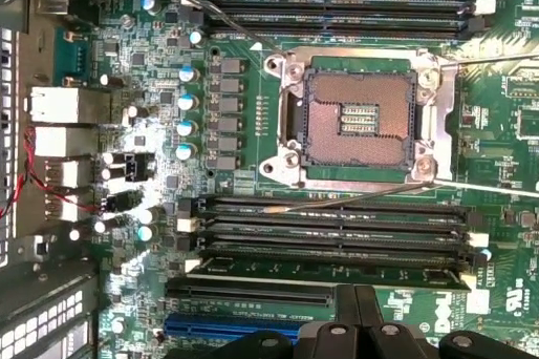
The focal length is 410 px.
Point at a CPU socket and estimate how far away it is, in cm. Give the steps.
Position in the image: (349, 118)
Endpoints: (277, 116), (443, 122)
Span in the image = sqrt((443 - 277)^2 + (122 - 116)^2) = 166 px
Physical span: about 8.7 cm
Distance = focal length * physical span / span in the image = 410 * 8.7 / 166 = 21.5 cm
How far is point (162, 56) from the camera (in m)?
0.228
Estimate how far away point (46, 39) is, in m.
0.211
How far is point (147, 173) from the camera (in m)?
0.230
